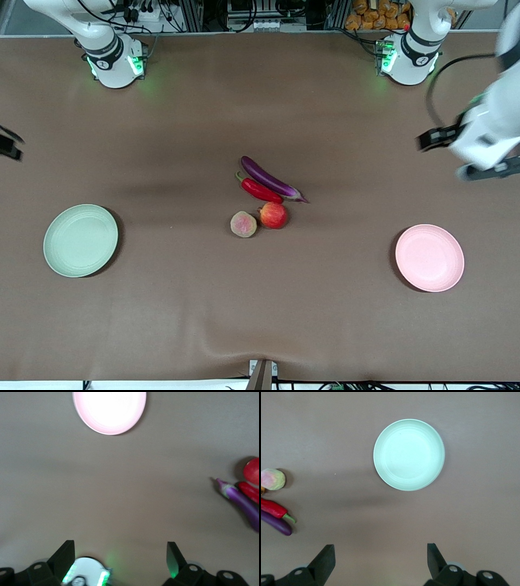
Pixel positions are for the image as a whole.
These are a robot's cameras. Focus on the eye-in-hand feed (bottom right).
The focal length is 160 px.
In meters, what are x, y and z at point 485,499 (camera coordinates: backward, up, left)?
(-0.530, -0.033, -0.319)

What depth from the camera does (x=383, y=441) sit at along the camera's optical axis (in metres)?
0.51

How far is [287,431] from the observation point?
0.55 m

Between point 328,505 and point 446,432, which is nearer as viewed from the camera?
point 446,432

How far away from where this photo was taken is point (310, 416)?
0.53 m

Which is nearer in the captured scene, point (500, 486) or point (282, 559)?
point (500, 486)

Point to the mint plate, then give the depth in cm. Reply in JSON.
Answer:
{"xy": [409, 454], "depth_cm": 52.0}

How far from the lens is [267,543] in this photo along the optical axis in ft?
2.16

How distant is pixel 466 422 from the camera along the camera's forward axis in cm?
48.4

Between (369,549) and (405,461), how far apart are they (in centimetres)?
36.9

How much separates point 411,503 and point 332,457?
0.32m

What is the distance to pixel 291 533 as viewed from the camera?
636mm

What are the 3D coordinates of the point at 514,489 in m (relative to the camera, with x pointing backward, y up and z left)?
(-0.514, 0.000, -0.408)

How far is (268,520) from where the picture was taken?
592 millimetres

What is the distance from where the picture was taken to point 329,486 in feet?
1.89

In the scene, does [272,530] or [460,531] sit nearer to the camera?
[460,531]

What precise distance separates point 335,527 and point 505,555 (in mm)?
646

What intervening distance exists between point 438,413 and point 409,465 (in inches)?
7.27
